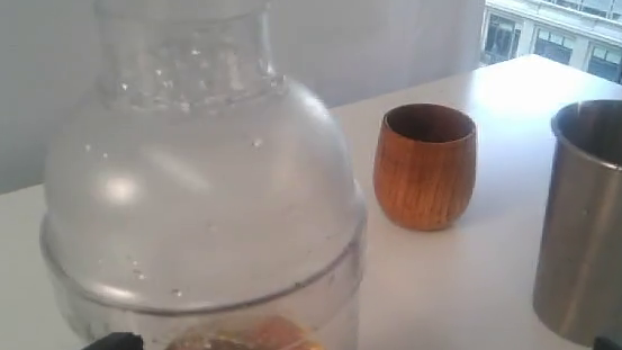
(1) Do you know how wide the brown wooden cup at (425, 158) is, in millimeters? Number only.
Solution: 72
